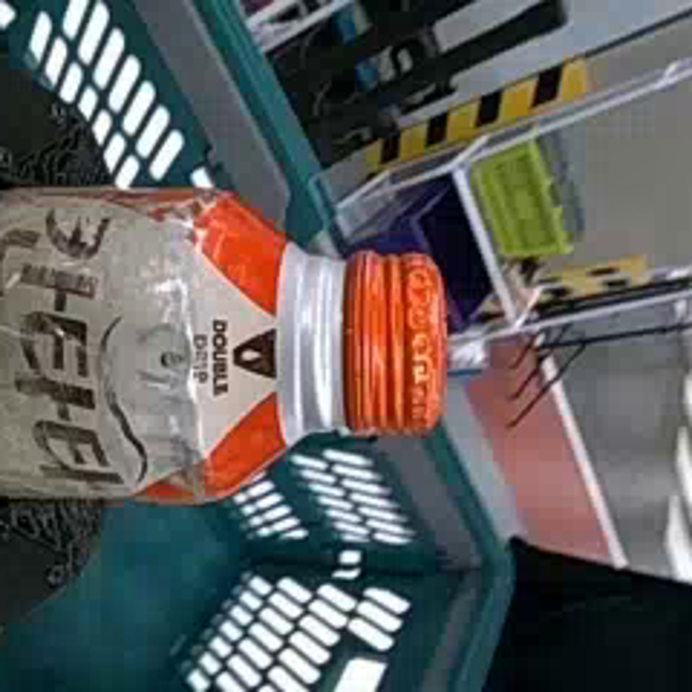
Suppose the orange-capped bottle at (93, 344) was accidentally set down in the orange cap at (396, 373)'s spot. To return it, should it go left or right in this view? left
Which way do you tap the orange cap at (396, 373), left or right in this view, to close the gap between it and the orange-capped bottle at (93, 344)? left
